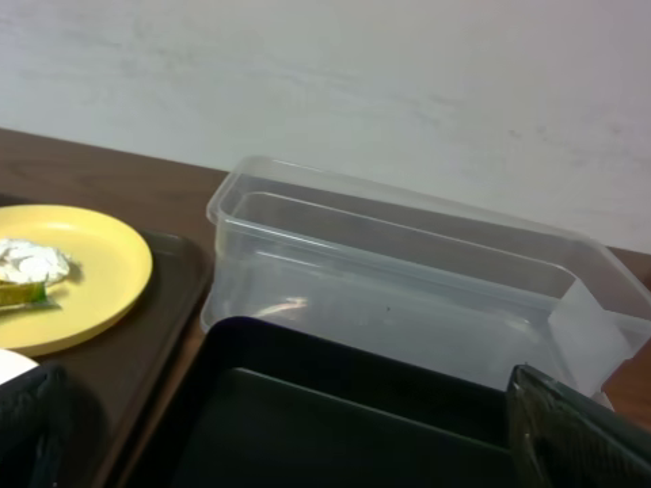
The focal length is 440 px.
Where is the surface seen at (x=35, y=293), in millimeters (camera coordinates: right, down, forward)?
(-212, 36, 301)

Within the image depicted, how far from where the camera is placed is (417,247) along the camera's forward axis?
1.358ft

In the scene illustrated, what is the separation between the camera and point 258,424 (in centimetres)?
27.7

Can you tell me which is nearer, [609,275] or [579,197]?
[609,275]

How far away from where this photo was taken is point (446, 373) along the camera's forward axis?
1.162 ft

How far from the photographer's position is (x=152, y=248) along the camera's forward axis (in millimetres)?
403

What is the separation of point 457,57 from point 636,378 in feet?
1.255

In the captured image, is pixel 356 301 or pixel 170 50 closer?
pixel 356 301

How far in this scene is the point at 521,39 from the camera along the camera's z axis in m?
0.533

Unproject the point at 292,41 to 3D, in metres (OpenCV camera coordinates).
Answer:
(-0.041, -0.243, 0.523)

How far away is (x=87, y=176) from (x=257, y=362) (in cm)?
34.6

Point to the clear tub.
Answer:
(422, 271)

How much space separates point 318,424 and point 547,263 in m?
0.255

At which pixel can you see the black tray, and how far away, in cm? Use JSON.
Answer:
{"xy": [368, 420], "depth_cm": 30.1}

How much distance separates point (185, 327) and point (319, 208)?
15.7 cm

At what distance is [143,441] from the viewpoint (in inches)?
9.65

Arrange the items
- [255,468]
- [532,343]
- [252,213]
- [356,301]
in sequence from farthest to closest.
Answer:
1. [252,213]
2. [532,343]
3. [356,301]
4. [255,468]

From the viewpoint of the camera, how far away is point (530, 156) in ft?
1.987

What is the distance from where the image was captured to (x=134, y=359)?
0.961 ft
